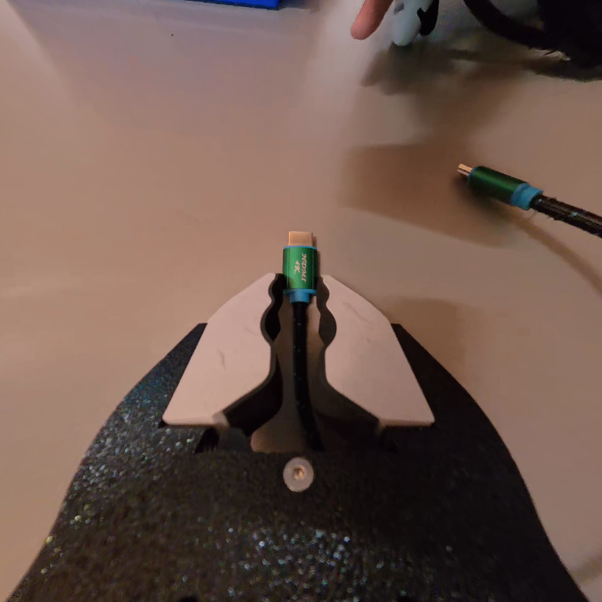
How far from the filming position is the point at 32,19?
0.677 ft

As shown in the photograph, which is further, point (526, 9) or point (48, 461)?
point (526, 9)

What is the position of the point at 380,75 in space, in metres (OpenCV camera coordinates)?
(0.054, -0.154, 0.172)

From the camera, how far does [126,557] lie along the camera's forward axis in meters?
0.039

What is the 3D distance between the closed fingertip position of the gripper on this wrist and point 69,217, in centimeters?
16.1

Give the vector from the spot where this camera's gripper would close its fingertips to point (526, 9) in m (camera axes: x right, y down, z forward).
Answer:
(0.155, -0.189, 0.030)

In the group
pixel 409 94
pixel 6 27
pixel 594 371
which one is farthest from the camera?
pixel 6 27

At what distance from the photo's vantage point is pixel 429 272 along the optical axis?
5.65 inches

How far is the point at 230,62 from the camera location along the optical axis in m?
0.184

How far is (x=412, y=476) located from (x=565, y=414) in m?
0.135

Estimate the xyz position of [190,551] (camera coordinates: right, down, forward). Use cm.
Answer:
(-1.8, 4.0, 4.0)

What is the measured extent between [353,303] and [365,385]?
40mm

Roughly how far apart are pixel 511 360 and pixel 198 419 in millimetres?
151

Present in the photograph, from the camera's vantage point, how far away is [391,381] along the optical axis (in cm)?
7.2

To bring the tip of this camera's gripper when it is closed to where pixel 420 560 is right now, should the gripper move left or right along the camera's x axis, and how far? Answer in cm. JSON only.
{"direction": "right", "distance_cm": 1.9}

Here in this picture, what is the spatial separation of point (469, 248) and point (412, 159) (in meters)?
0.066

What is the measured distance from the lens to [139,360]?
14.6 centimetres

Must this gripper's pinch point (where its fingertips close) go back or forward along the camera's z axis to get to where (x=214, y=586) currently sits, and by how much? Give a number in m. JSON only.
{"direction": "back", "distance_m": 0.106}

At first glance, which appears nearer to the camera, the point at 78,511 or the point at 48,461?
the point at 78,511

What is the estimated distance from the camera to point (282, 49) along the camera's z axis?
0.599 ft

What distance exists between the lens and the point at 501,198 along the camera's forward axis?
0.446 ft

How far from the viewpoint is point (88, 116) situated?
183 millimetres

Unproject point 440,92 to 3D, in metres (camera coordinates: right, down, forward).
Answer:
(0.091, -0.137, 0.166)

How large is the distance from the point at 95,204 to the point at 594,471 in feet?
1.033

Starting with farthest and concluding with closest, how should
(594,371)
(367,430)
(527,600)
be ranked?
(594,371)
(367,430)
(527,600)

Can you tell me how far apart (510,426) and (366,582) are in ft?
0.429

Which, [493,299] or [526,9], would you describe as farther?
[526,9]
